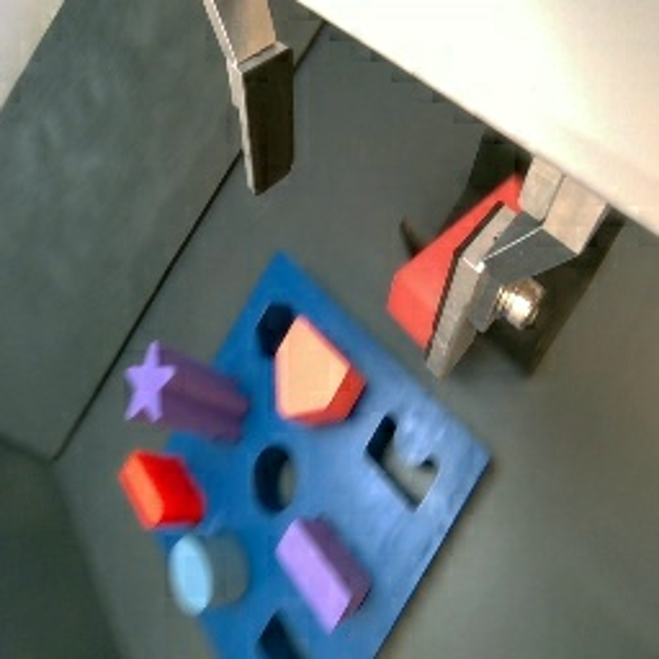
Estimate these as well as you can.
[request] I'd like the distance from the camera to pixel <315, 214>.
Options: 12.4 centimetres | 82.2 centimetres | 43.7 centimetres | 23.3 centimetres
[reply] 43.7 centimetres
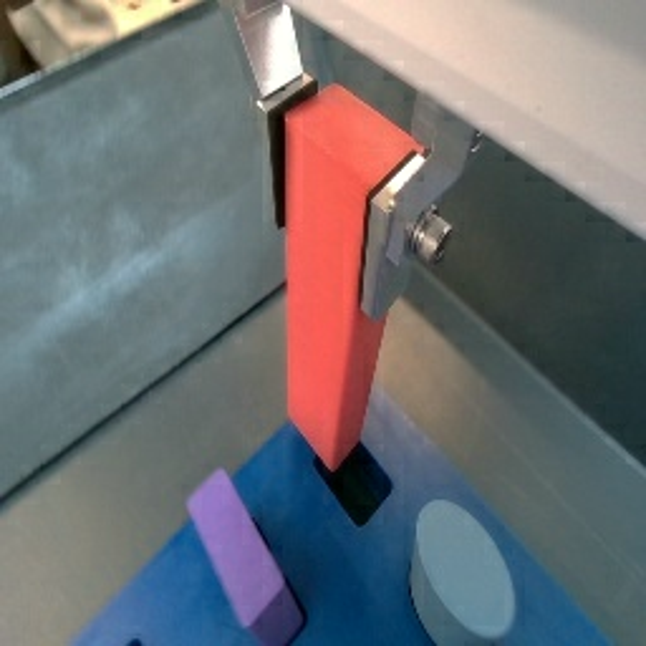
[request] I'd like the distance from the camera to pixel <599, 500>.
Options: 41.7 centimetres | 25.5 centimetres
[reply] 25.5 centimetres
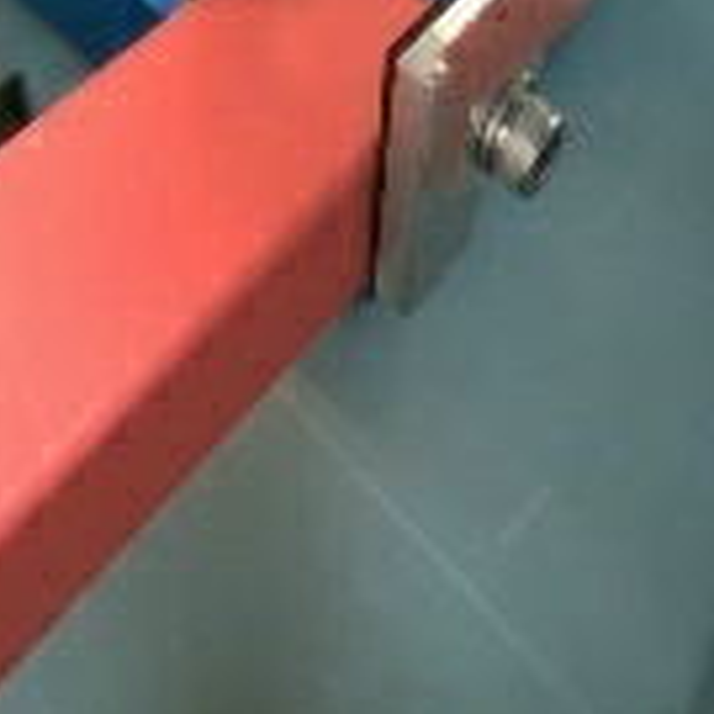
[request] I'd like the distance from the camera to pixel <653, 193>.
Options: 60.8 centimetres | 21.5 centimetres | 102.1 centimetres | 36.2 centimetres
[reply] 36.2 centimetres
